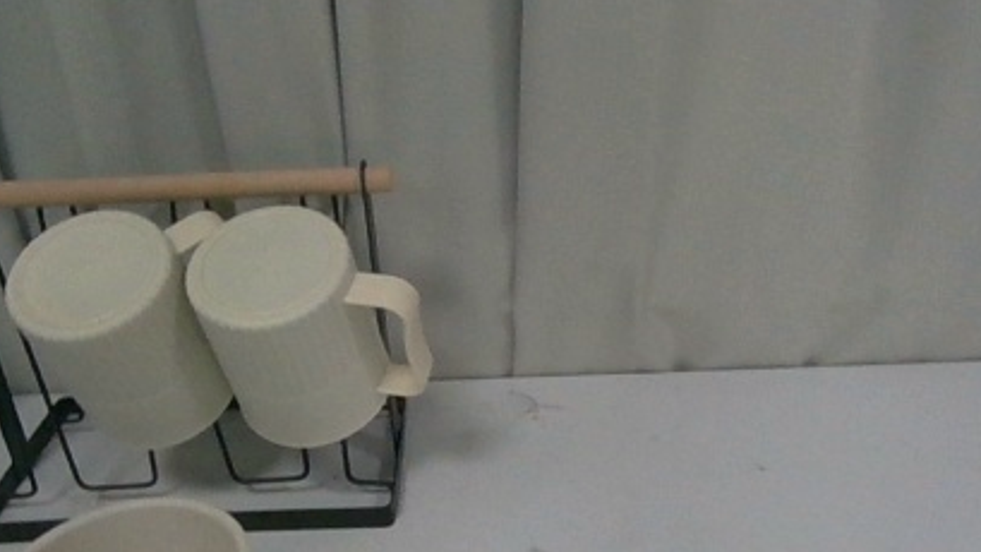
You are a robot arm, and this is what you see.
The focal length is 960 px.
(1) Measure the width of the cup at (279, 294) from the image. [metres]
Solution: Roughly 0.086 metres
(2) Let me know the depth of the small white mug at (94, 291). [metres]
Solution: Roughly 0.403 metres
